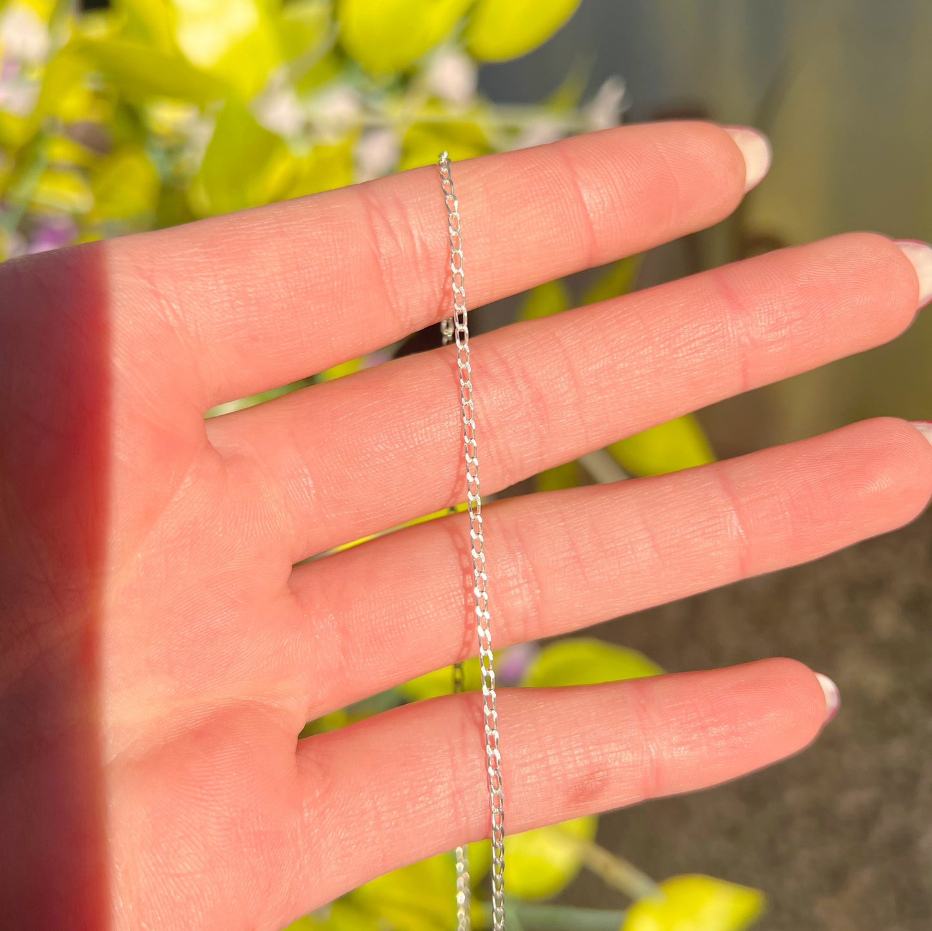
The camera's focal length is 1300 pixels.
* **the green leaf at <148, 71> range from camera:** 21.9 centimetres.
